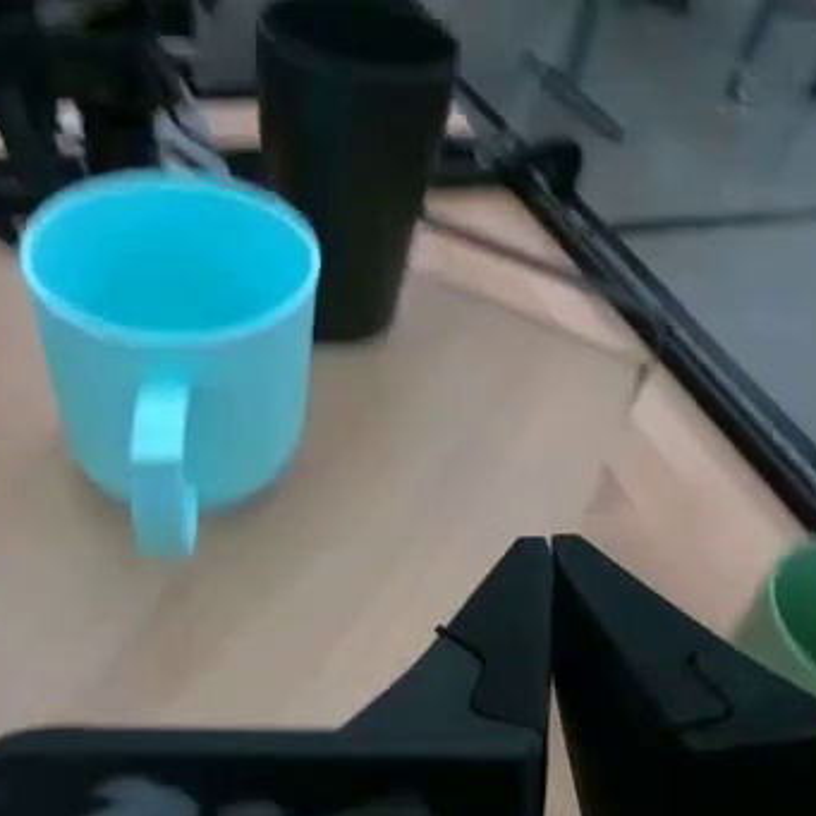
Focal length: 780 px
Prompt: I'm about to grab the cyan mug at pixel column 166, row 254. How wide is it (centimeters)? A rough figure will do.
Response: The cyan mug at pixel column 166, row 254 is approximately 8 centimeters in width.

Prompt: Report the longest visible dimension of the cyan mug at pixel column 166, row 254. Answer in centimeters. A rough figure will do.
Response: The physical length of the cyan mug at pixel column 166, row 254 comes to roughly 11 centimeters.

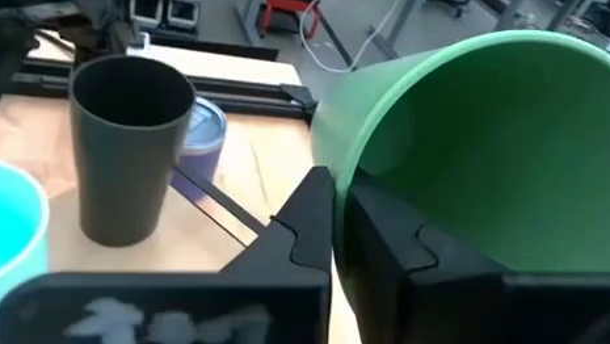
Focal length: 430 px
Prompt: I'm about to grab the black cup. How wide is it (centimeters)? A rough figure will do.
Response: The black cup is approximately 6 centimeters in width.

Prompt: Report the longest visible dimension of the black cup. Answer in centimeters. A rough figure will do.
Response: The physical length of the black cup comes to roughly 14 centimeters.

